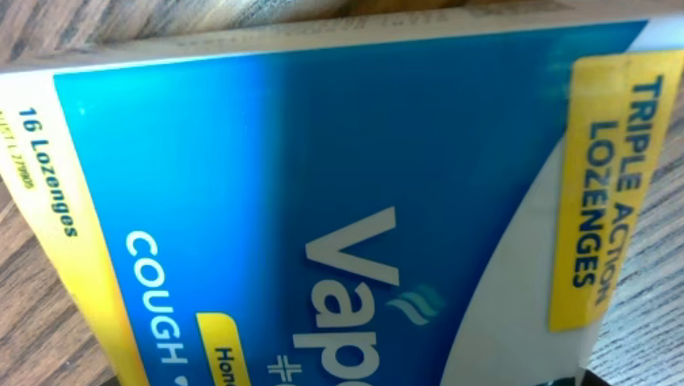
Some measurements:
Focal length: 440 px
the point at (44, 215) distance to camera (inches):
2.2
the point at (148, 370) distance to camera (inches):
2.5
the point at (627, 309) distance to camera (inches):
3.6
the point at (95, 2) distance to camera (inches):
2.8
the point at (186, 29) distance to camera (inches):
2.9
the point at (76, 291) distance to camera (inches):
2.4
